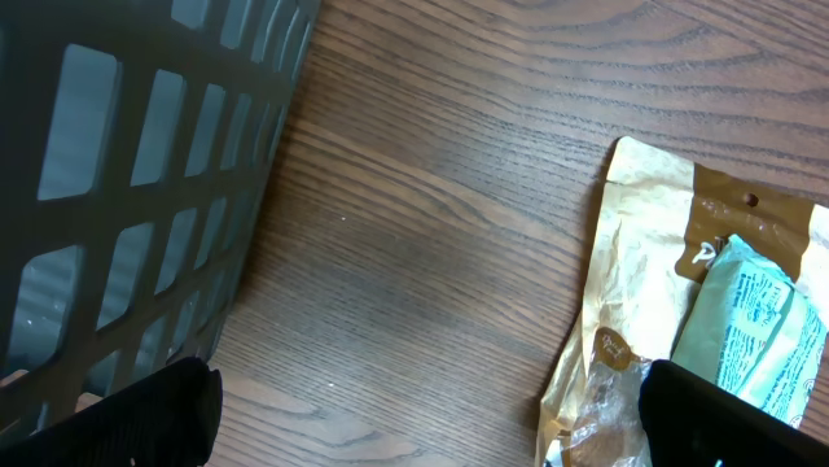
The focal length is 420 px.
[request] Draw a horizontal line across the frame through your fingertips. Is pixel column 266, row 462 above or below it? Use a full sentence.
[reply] Pixel column 266, row 462 appears below the fingertips in the frame.
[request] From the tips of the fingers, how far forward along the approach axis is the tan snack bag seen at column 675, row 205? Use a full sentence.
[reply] In the pointing direction, the distance still to close between the jaws and the tan snack bag seen at column 675, row 205 is 12.9 cm.
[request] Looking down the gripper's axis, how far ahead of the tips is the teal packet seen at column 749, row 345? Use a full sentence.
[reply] In the pointing direction, the distance still to close between the jaws and the teal packet seen at column 749, row 345 is 8.0 cm.
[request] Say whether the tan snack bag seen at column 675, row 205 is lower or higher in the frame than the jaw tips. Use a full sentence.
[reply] In the frame, the tan snack bag seen at column 675, row 205 appears higher than the jaw tips.
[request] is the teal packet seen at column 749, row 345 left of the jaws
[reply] No
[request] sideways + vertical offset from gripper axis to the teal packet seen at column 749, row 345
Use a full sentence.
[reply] To line the gripper up with the teal packet seen at column 749, row 345 in its own frame, it should move 15.5 cm to the right and 5.9 cm down.
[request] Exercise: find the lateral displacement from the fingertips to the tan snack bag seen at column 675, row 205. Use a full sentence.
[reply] Taken left-right from the claw, the tan snack bag seen at column 675, row 205 is located 13.4 cm to the right.
